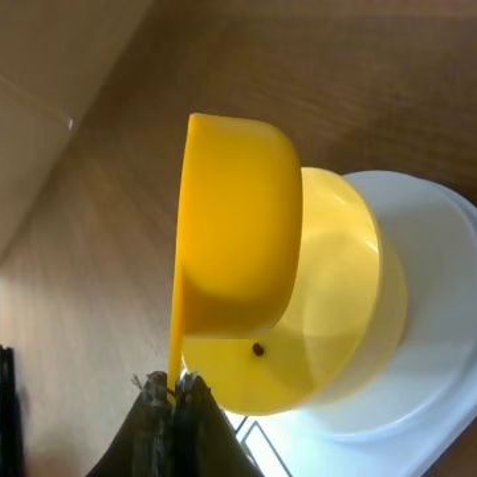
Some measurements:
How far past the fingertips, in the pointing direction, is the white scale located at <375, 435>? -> The white scale located at <375, 435> is 62 mm ahead.
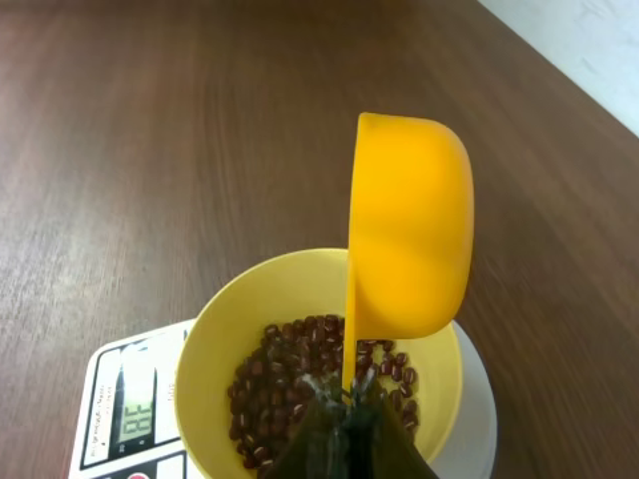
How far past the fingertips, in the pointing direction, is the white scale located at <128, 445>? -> The white scale located at <128, 445> is 85 mm ahead.
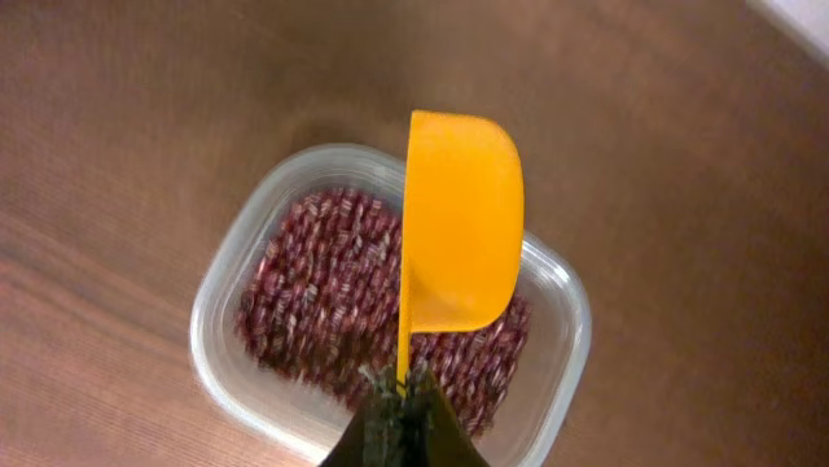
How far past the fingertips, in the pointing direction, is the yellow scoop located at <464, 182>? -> The yellow scoop located at <464, 182> is 26 mm ahead.
